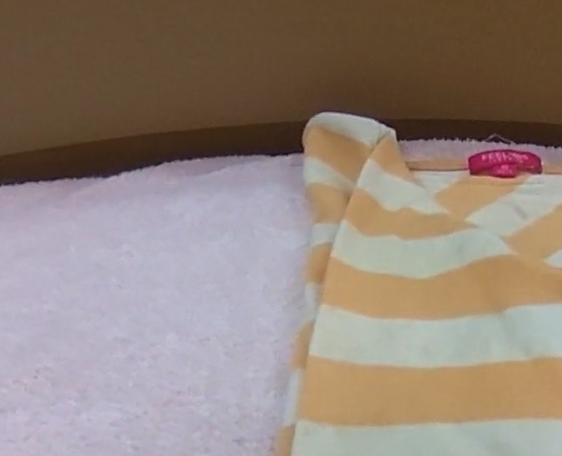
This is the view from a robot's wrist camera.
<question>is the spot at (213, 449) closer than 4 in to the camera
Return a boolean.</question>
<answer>false</answer>
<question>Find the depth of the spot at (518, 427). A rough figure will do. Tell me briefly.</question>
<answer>It's 7 in away.</answer>
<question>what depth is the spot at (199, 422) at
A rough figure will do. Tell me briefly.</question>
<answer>Roughly 8 in.</answer>
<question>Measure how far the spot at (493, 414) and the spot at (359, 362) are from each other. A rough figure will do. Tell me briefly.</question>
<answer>Roughly 2 in.</answer>
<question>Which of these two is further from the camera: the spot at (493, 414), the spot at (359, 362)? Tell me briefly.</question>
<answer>The more distant is the spot at (359, 362).</answer>
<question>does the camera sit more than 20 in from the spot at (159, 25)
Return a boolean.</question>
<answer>false</answer>
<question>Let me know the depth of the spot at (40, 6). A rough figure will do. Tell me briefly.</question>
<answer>Somewhere near 14 in.</answer>
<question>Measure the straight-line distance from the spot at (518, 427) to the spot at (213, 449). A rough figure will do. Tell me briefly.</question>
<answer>approx 4 in</answer>
